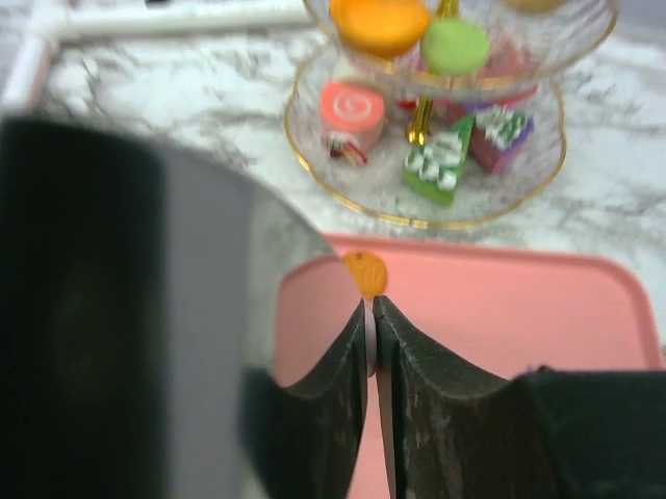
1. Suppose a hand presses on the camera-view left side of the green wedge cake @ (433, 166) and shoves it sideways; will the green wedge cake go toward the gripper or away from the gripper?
Away from the gripper.
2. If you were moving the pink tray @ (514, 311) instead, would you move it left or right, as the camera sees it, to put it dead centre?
Left.
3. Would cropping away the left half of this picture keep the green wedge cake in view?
Yes.
